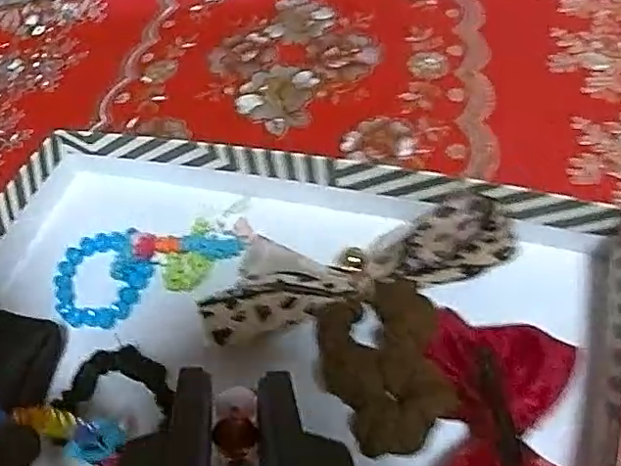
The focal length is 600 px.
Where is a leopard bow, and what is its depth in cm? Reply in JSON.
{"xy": [465, 237], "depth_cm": 23.1}
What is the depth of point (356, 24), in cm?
42.7
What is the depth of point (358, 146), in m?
0.34
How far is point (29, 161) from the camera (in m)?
0.35
